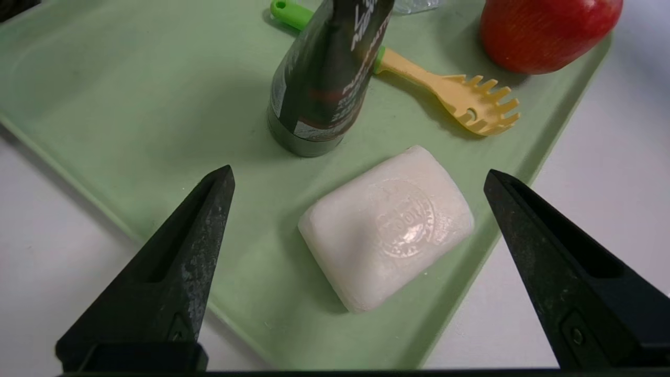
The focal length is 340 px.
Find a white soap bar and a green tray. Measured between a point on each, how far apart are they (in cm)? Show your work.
White soap bar: at (380, 228), depth ≈ 16.8 cm
Green tray: at (136, 76), depth ≈ 18.5 cm
Offset in the image plane ≈ 15.5 cm
Depth offset = 18.5 - 16.8 = 1.7 cm
Distance = √(offset in the image plane² + depth offset²) = √(15.5² + 1.7²) = 15.6 cm
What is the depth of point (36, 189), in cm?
16.0
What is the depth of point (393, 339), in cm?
18.2
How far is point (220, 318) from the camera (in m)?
0.164
